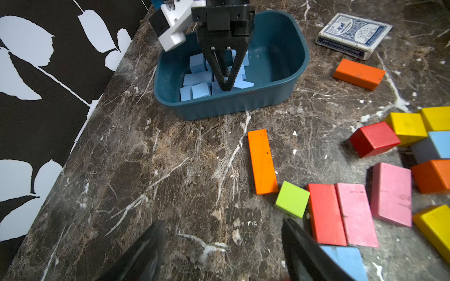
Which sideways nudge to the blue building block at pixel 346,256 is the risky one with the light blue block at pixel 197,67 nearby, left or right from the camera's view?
left
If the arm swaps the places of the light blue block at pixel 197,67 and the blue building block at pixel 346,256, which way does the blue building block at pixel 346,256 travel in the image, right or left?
left
